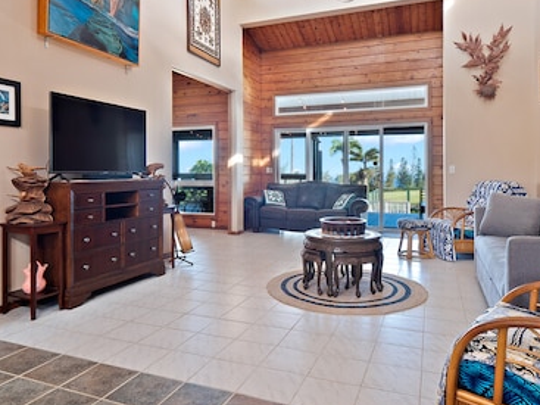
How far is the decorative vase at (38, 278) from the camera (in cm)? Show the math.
Opposite edges: (38, 261), (38, 293)
Actual span ≈ 26.4 cm
Span in pixels = 293 − 261 = 32 px
Focal length ≈ 400 px
Depth = focal length × actual span / span in pixels = 400 × 26.4 / 32 = 330.0 cm
